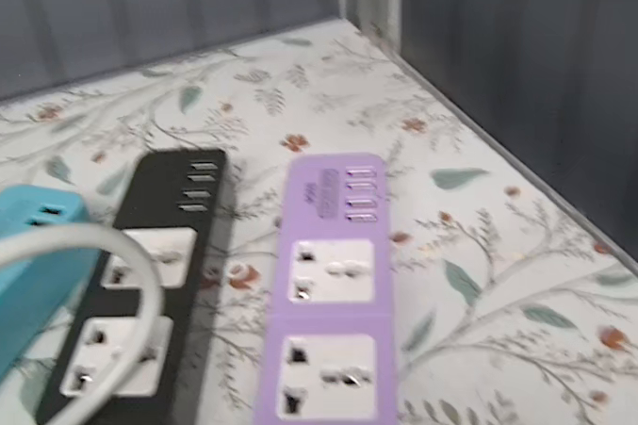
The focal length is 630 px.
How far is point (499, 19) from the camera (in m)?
0.408
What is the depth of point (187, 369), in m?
0.239
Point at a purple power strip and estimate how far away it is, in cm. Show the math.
Position in the image: (325, 412)
Endpoints: (266, 335), (393, 330)
Apparent span = √((393 - 266)² + (335 - 330)²) = 127 px
True span ≈ 4.7 cm
Depth = focal length × true span / apparent span = 630 × 4.7 / 127 = 23.3 cm
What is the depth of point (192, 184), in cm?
30.9
